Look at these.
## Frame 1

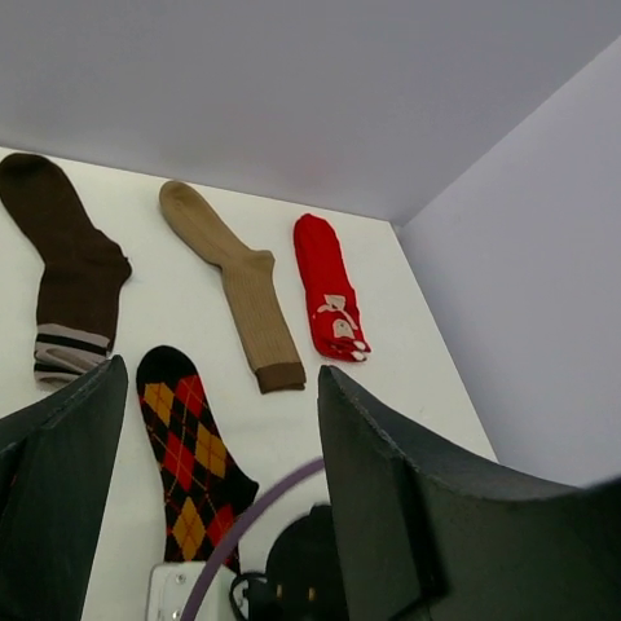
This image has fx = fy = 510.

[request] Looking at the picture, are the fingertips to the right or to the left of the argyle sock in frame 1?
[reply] right
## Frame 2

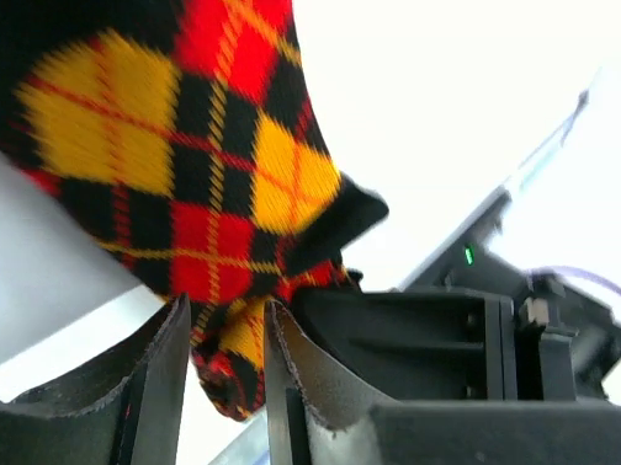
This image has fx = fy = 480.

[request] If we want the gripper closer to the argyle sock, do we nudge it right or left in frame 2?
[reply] left
